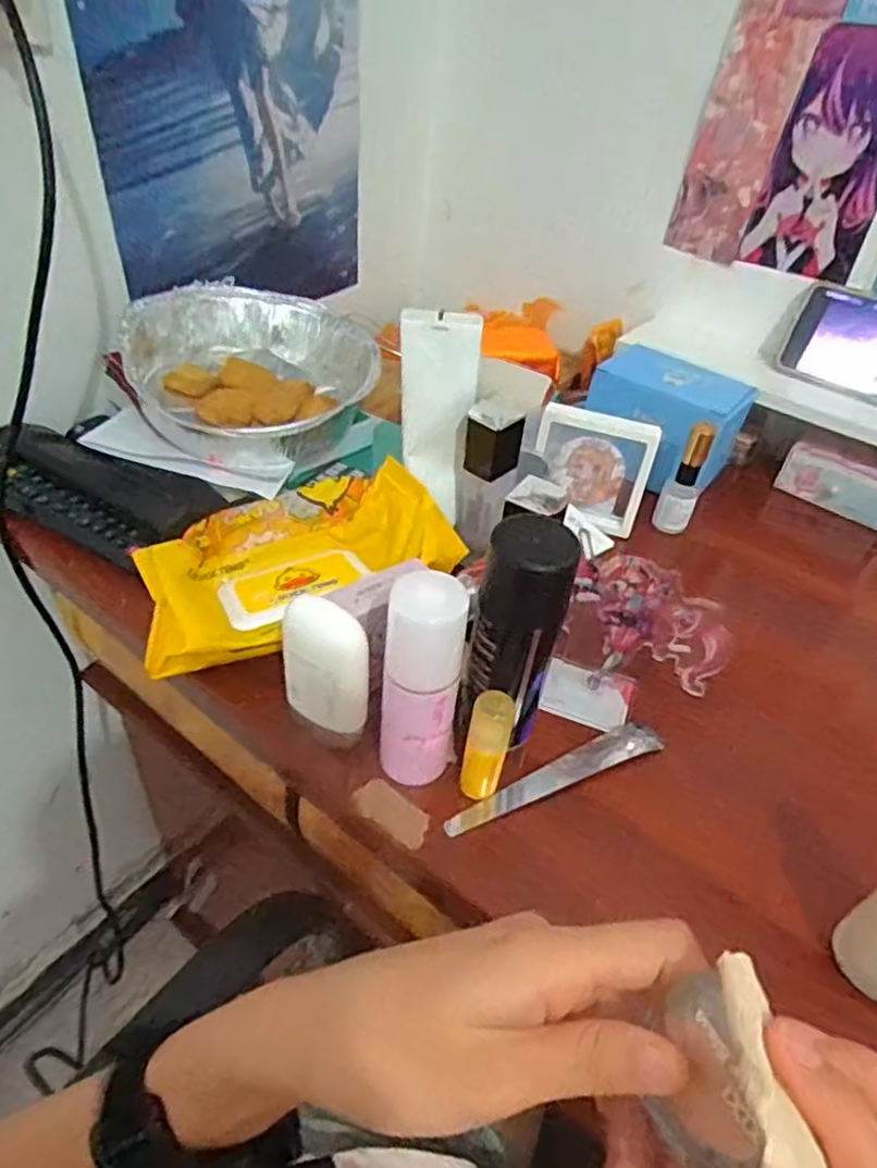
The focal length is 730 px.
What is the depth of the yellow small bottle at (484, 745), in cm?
38.0
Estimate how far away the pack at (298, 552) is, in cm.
47.6
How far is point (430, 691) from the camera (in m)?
0.347
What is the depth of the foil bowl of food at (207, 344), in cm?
56.2
